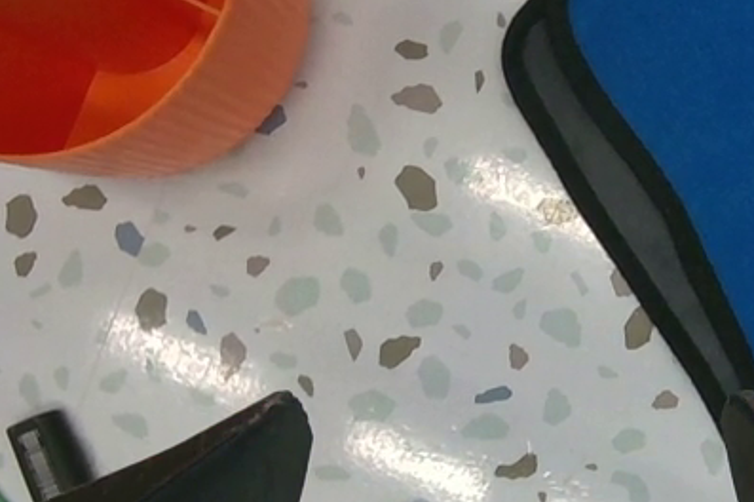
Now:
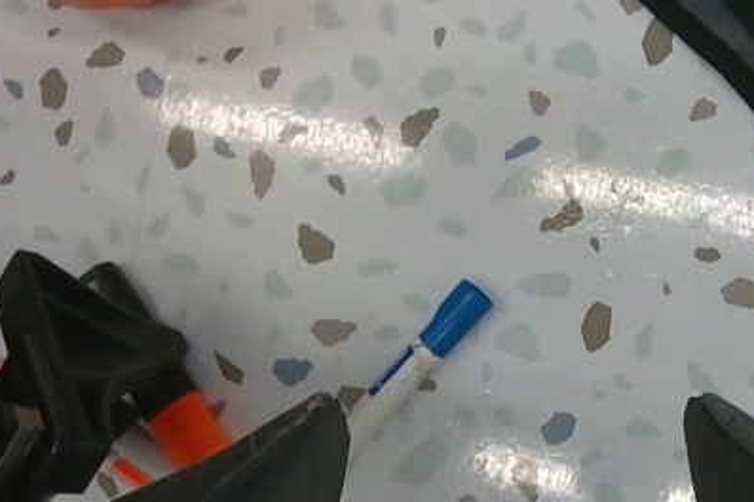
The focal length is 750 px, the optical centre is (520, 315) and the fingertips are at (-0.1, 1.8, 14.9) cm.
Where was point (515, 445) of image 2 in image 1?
out of view
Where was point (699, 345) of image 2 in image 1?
out of view
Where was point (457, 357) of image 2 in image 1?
out of view
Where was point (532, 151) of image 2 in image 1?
[502, 400]
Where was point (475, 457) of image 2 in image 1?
out of view
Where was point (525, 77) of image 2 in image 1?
[509, 329]
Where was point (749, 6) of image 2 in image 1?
[726, 323]
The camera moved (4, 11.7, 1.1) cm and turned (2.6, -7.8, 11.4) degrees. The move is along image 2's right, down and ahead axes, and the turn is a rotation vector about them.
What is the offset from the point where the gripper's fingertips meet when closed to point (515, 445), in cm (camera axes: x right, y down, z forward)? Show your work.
In image 1: out of view, so can't triangulate
Estimated depth ≈ 32.0 cm
Right of the camera = (x - centre x) * depth / focal length = (515 - 520) * 32.0 / 750 = -0.2 cm
Down from the camera = (y - centre y) * depth / focal length = (445 - 315) * 32.0 / 750 = 5.5 cm
Offset = (right, down, depth) - fingertips = (-0.2, 5.5, 32.0) - (-0.1, 1.8, 14.9) = (-0.1, 3.7, 17.1) cm
Would the fingertips close on that exact spot? no
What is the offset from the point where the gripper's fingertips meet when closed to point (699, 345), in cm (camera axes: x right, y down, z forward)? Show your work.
In image 1: out of view, so can't triangulate
Estimated depth ≈ 30.6 cm
Right of the camera = (x - centre x) * depth / focal length = (699 - 520) * 30.6 / 750 = 7.3 cm
Down from the camera = (y - centre y) * depth / focal length = (345 - 315) * 30.6 / 750 = 1.2 cm
Offset = (right, down, depth) - fingertips = (7.3, 1.2, 30.6) - (-0.1, 1.8, 14.9) = (7.4, -0.6, 15.7) cm
Would the fingertips close on that exact spot? no
